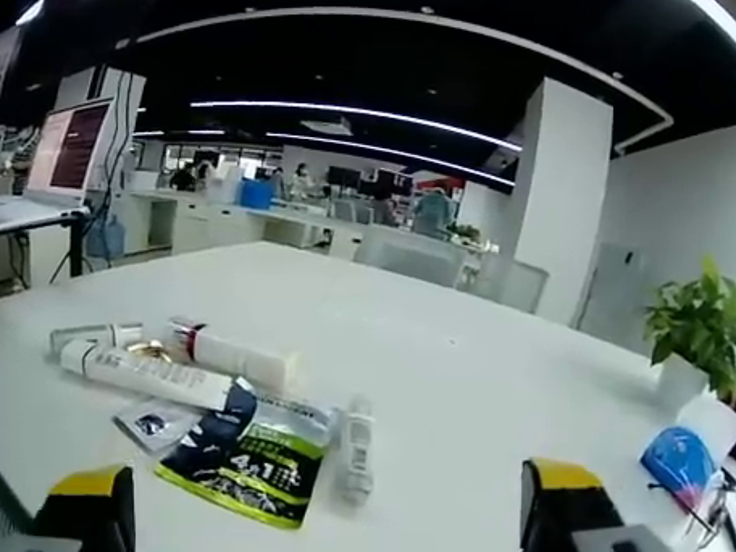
Using depth, how far is the laptop seen at (63, 155) from the small pale tube seen at (96, 333)?
Answer:
0.528 m
If I'm looking through this camera, how far away is the laptop seen at (63, 155)?
Answer:
0.486 m
I'm wondering how far the small white bottle seen at (357, 446) is from the point at (323, 414).
Answer:
0.080 m
In three-dimensional space, how far apart are the small dark sachet seen at (149, 426) and the long white tube seen at (144, 376)?
Answer:
0.057 m
Please tell me whether the long white tube seen at (144, 376) or the small dark sachet seen at (149, 426) is farther from the camera.
Answer:
the long white tube
Tell me if the small pale tube seen at (96, 333) is beyond 0.16 m from the camera.
Answer:
yes
How much larger is the depth of the red-capped tube seen at (233, 355) than that of the small white bottle seen at (357, 446)?
Answer:
0.100 m
What's the straight distance from the red-capped tube seen at (233, 355) over to the point at (260, 359)?
Answer:
0.032 m
